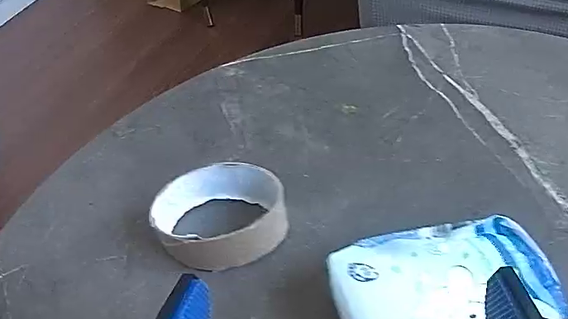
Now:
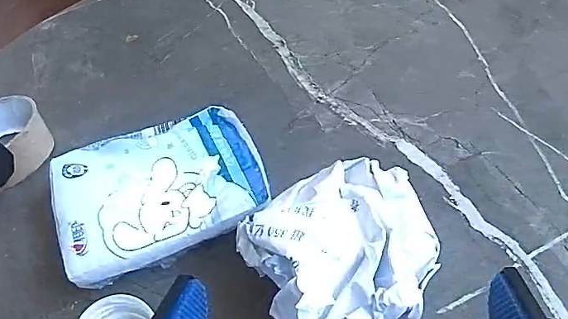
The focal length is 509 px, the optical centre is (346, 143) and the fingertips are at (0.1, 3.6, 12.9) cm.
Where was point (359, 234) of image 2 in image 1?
out of view
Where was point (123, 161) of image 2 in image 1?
[410, 264]
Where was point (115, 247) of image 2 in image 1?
out of view
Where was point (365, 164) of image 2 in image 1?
out of view
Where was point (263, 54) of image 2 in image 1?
[504, 154]
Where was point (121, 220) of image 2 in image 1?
out of view
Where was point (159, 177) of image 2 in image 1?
[456, 286]
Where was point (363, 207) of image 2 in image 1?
out of view
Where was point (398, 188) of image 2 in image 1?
out of view
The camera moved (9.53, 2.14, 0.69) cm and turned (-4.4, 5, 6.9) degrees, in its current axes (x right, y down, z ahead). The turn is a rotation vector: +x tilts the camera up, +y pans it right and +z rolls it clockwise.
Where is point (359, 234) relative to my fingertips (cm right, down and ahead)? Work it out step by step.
Match in image 1: out of view, so can't triangulate
Depth ≈ 13.1 cm
Right of the camera = (x - centre x) × depth / focal length = (359 - 346) × 13.1 / 509 = 0.3 cm
Down from the camera = (y - centre y) × depth / focal length = (234 - 143) × 13.1 / 509 = 2.3 cm
Offset = (right, down, depth) - fingertips = (0.3, 2.3, 13.1) - (0.1, 3.6, 12.9) = (0.2, -1.3, 0.2) cm
Would the fingertips close on that exact spot? maybe
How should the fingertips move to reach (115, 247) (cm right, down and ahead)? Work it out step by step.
Match in image 1: out of view, so can't triangulate
Depth ≈ 14.6 cm
Right of the camera ≈ -7.3 cm
Down from the camera ≈ 3.3 cm
Offset = (right, down, depth) - fingertips = (-7.3, 3.3, 14.6) - (0.1, 3.6, 12.9) = (-7.4, -0.3, 1.7) cm
Would the fingertips close on that exact spot? no
